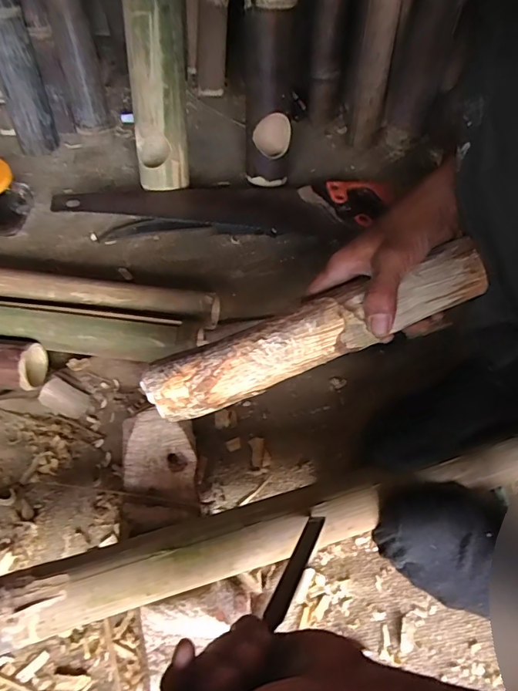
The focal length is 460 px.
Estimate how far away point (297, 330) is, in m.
0.395
